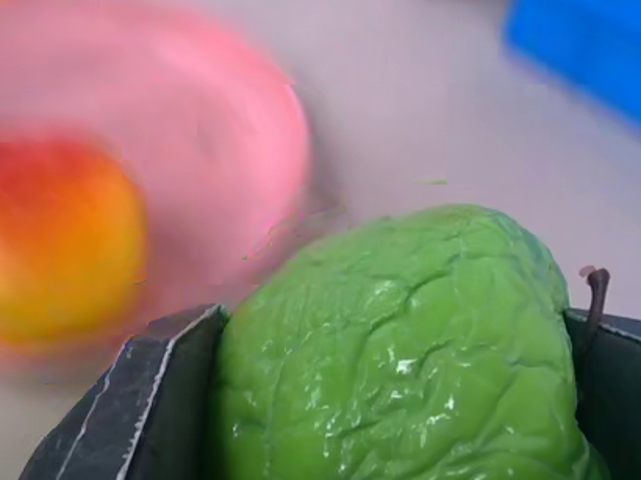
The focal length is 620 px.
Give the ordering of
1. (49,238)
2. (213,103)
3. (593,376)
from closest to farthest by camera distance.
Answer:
(593,376) → (49,238) → (213,103)

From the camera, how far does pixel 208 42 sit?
305 mm

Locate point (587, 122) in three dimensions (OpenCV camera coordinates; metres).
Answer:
(0.150, -0.066, 0.344)

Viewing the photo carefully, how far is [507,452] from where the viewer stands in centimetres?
6.8

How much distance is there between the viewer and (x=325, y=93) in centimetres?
32.0

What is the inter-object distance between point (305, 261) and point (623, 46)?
30.0cm

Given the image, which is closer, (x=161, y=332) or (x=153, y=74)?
(x=161, y=332)

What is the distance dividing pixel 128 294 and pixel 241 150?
9.6cm

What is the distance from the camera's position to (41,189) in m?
0.184

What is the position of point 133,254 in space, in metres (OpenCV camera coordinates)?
(-0.059, 0.005, 0.198)

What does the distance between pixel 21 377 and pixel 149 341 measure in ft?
0.504

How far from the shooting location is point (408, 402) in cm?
7.0

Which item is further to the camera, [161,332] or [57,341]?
[57,341]

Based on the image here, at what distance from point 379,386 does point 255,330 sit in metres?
0.020

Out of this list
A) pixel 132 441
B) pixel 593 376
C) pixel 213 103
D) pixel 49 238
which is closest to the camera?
pixel 132 441

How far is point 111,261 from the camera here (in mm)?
190

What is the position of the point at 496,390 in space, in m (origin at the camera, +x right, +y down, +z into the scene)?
(0.020, 0.017, 0.071)

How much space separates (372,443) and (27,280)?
14.2 centimetres

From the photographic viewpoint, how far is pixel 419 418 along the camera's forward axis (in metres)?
0.069

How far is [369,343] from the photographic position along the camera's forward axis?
0.074 m

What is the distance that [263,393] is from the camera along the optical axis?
7.6 centimetres

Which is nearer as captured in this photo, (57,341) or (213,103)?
(57,341)

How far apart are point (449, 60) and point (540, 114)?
6.0 centimetres
